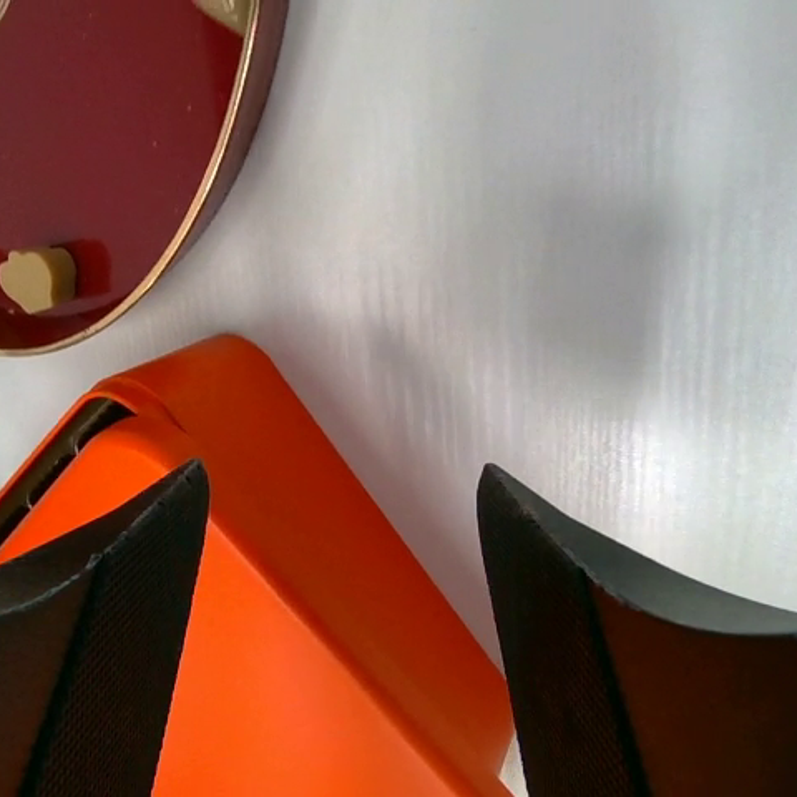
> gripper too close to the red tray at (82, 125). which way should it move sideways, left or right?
Right.
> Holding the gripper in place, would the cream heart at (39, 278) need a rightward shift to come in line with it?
Yep.
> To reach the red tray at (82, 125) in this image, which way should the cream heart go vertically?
Up.
